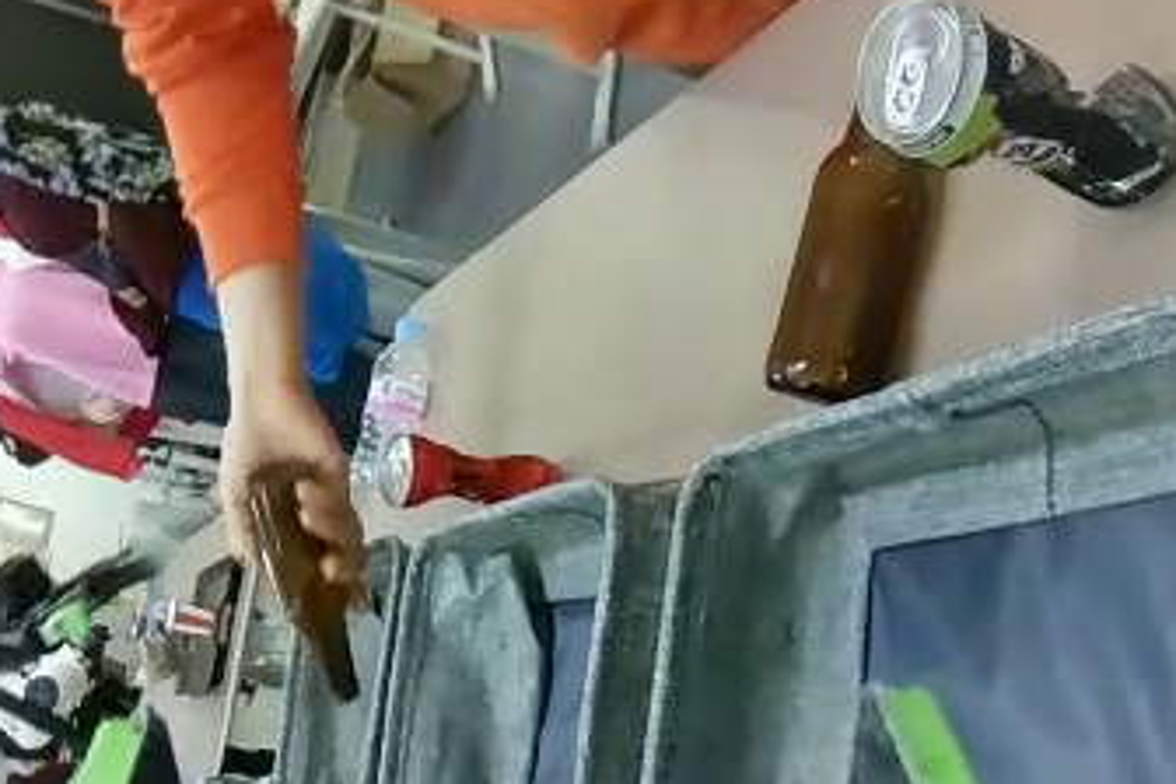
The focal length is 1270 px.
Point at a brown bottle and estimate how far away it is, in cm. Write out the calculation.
Location: (852, 281)
Edges: (795, 252), (910, 282)
Size in the image = √((910 - 795)² + (282 - 252)²) = 119 px
Real size ≈ 5.6 cm
Depth = focal length · real size / size in the image = 1270 · 5.6 / 119 = 59.8 cm
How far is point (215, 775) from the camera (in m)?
2.354
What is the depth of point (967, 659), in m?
0.463
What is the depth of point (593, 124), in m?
3.058
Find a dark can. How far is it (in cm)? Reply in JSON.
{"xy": [953, 92], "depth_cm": 38.6}
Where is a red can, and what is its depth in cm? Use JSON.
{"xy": [418, 474], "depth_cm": 85.8}
